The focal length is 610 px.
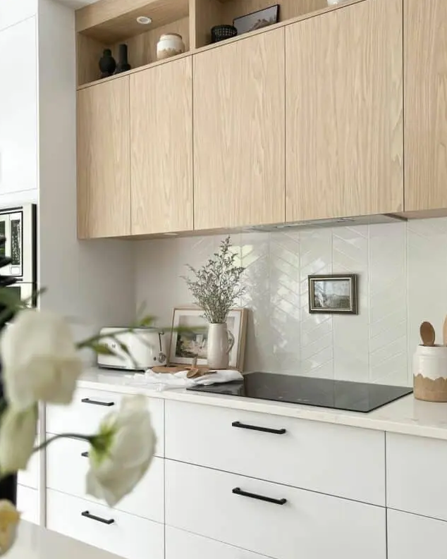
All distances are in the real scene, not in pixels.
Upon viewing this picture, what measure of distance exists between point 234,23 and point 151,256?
47.2 inches

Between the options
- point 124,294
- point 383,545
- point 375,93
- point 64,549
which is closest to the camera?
point 64,549

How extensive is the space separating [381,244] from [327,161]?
44 cm

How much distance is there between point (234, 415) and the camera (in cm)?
211

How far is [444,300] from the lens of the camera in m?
2.27

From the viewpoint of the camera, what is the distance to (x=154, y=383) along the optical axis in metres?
2.43

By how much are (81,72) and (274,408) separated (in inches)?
78.1

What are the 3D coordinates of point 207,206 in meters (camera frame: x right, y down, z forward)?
(-0.07, -0.30, 2.52)

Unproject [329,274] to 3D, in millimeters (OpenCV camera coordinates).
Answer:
(442, -21, 2537)

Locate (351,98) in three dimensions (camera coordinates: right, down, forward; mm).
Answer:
(447, -634, 2132)

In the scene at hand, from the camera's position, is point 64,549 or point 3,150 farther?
point 3,150

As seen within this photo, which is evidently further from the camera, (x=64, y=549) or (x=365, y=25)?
(x=365, y=25)

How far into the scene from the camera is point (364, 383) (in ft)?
7.91

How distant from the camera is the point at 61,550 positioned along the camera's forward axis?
1012 millimetres

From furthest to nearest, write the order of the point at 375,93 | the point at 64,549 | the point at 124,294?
the point at 124,294, the point at 375,93, the point at 64,549

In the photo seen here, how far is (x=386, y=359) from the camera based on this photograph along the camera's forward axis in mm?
2394

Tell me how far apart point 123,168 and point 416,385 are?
5.27 ft

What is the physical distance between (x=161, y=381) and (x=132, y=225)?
761 millimetres

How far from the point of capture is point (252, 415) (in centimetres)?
206

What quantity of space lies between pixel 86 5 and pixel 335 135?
5.06 feet

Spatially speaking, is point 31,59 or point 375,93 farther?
point 31,59

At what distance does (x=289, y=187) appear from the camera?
228cm

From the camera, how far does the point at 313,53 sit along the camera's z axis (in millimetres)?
2221
